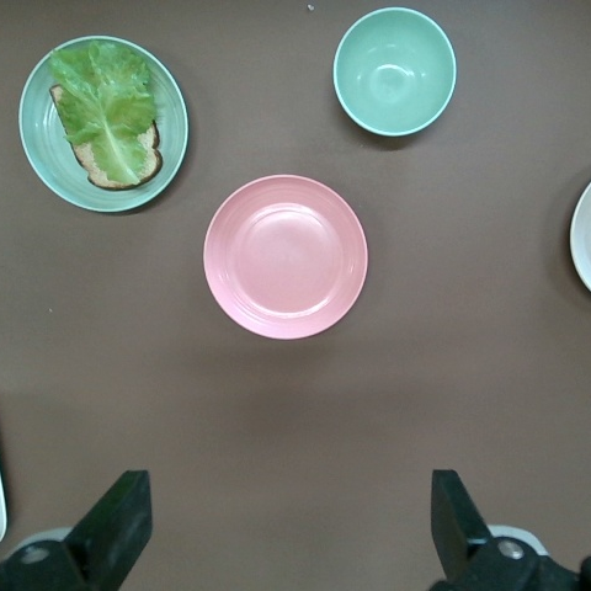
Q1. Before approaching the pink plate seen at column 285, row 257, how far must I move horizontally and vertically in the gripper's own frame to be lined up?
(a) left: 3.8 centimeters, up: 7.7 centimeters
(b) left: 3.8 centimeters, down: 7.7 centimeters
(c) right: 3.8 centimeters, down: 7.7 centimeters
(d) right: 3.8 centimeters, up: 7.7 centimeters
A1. (a) left: 3.8 centimeters, up: 7.7 centimeters

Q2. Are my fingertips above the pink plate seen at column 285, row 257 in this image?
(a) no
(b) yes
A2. (a) no

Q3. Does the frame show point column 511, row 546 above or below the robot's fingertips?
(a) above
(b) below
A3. (b) below

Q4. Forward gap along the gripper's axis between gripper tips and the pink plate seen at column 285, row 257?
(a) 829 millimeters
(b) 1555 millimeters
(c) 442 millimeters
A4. (c) 442 millimeters

